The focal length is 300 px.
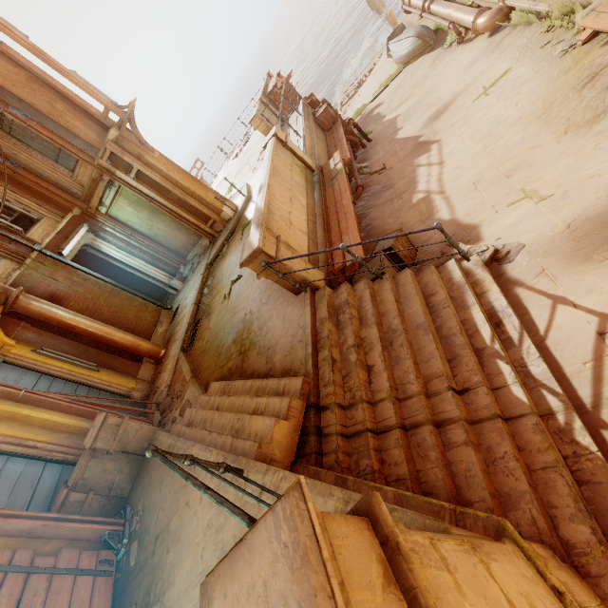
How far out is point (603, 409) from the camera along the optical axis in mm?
2990

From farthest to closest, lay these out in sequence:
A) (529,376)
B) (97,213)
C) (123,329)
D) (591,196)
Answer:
1. (97,213)
2. (123,329)
3. (591,196)
4. (529,376)

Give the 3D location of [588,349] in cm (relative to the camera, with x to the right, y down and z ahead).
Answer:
(309, 49, 330)

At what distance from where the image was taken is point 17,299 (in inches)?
312

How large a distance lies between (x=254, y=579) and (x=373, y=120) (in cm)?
1787

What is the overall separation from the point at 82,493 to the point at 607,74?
11.5 meters

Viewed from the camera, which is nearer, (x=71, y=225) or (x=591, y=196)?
(x=591, y=196)

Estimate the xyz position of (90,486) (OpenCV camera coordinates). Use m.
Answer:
(-3.56, 3.05, 5.08)

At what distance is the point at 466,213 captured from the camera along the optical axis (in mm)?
5871

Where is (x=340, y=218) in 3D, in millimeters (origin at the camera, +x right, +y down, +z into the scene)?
(811, -1907, 6742)

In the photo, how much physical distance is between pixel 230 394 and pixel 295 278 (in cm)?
234

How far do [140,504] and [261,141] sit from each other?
52.8ft

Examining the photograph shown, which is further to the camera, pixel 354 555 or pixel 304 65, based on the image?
pixel 304 65

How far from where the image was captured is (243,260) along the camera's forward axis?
15.8 ft

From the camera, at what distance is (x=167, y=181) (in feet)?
35.0

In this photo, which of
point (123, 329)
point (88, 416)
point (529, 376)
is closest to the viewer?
point (529, 376)

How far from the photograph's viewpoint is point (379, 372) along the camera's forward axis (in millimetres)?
3963

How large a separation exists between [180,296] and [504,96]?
39.8ft

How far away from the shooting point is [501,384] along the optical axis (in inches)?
137

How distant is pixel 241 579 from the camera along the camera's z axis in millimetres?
974

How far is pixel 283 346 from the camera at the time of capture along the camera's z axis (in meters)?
5.04

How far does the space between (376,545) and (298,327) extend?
12.8ft

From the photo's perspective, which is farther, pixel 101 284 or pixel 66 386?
pixel 101 284
